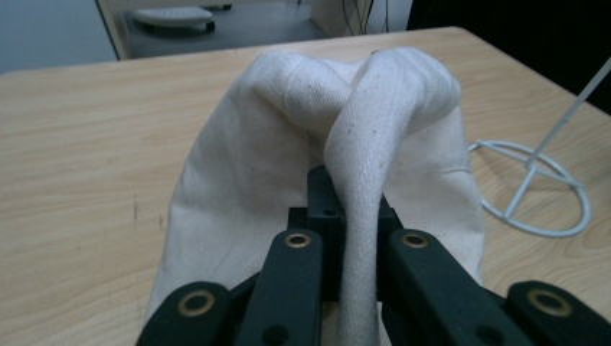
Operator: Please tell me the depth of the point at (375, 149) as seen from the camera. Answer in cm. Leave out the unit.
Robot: 8.6
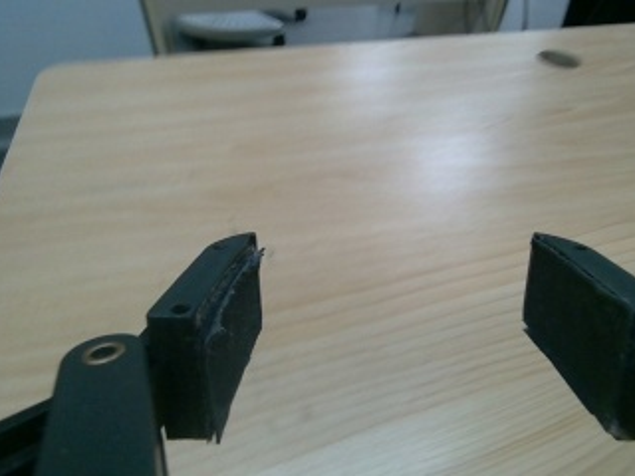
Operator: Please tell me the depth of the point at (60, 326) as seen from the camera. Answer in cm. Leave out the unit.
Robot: 23.0
